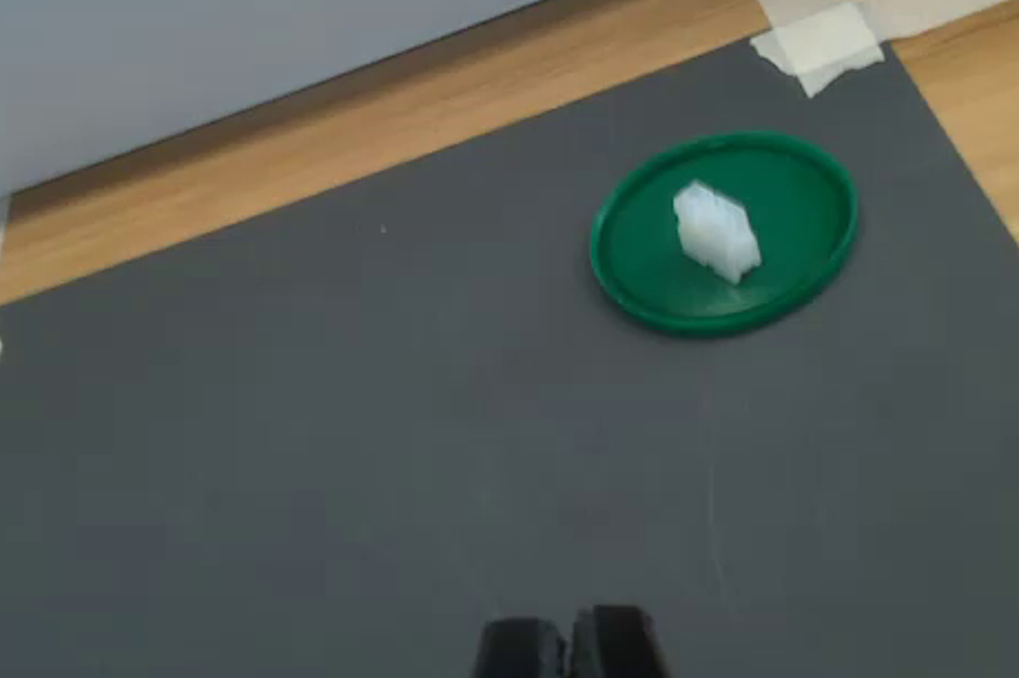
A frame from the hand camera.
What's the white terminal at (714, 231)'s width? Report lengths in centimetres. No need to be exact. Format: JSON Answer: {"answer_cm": 2}
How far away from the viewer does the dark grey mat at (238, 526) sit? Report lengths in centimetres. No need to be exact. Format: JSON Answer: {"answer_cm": 43}
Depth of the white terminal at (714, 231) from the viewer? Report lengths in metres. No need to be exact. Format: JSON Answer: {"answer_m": 0.43}
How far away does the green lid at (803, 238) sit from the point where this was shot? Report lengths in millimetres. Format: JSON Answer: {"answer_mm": 435}
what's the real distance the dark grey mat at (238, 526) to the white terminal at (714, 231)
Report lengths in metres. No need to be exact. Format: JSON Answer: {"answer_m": 0.18}
